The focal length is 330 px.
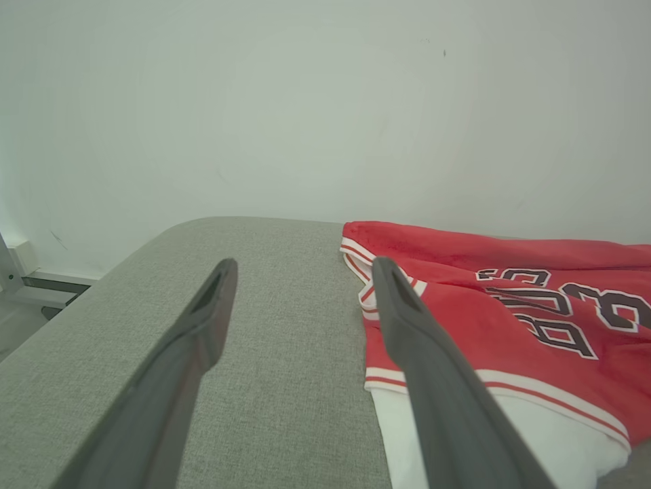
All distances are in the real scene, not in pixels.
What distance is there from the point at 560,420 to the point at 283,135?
581 millimetres

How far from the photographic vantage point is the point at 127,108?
2.093ft

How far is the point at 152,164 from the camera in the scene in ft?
2.222

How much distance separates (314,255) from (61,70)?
67.2 cm

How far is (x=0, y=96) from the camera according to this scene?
651 millimetres

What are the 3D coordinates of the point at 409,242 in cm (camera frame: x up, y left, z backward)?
(0.3, -9.0, -36.4)

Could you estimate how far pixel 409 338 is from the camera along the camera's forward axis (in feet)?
0.271

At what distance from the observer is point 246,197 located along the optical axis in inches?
27.07

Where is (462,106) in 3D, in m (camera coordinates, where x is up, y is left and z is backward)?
(0.235, -0.234, -0.585)

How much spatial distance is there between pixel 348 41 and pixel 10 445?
65.4 cm

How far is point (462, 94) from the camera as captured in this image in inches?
22.76

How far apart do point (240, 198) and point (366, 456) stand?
22.75 inches

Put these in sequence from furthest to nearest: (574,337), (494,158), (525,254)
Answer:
(494,158) > (525,254) > (574,337)

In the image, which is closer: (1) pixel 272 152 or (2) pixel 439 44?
(2) pixel 439 44

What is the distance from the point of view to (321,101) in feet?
1.979

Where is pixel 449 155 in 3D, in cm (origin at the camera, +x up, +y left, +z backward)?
(16.0, -22.3, -61.9)

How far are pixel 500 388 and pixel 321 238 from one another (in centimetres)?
29.1

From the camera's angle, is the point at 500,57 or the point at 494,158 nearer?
the point at 500,57

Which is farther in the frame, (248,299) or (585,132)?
(585,132)

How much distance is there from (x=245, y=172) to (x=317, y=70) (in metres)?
0.231

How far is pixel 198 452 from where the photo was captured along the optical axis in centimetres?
19.4

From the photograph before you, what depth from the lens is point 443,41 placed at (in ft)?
1.809

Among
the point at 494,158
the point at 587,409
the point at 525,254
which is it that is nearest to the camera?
the point at 587,409
